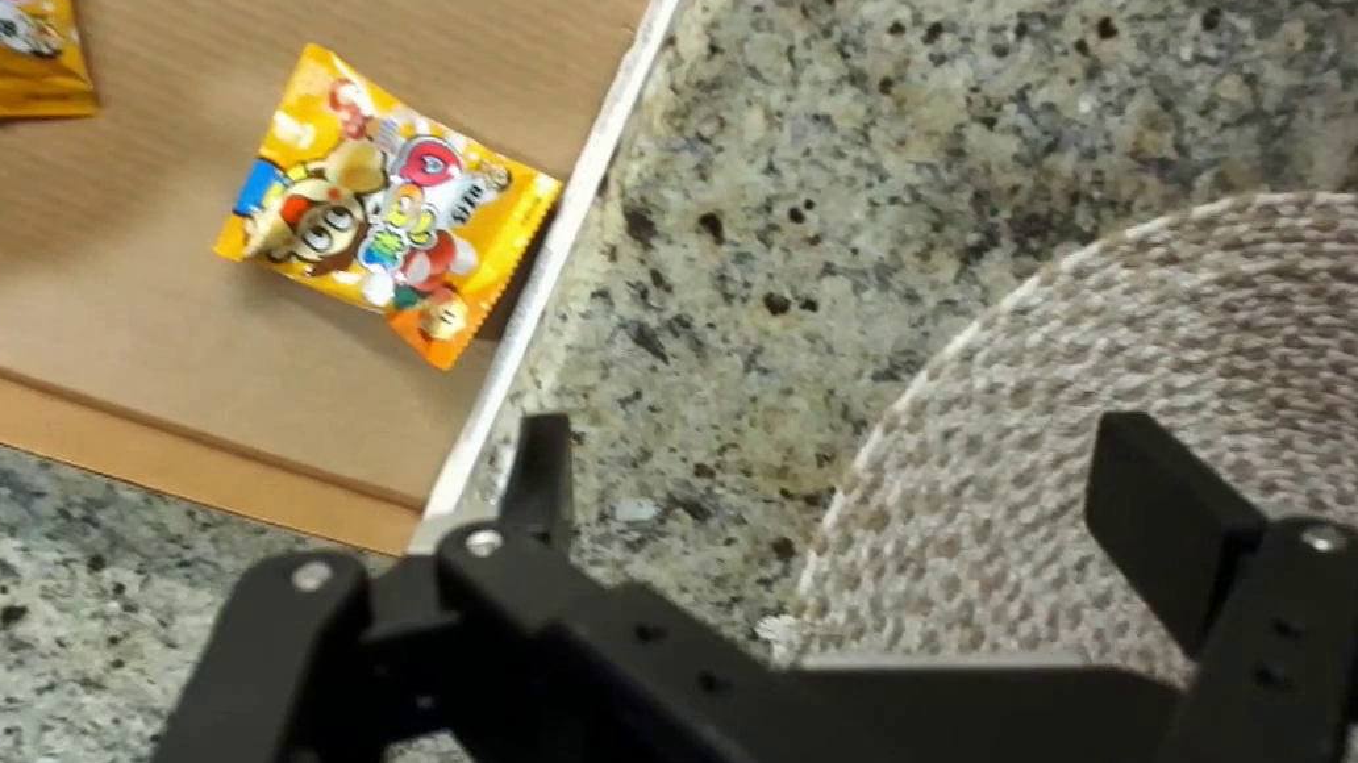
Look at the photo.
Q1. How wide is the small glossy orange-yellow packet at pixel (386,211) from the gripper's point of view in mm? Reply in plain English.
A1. Something like 109 millimeters.

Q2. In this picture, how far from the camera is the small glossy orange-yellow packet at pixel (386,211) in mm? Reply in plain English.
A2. Around 389 millimeters.

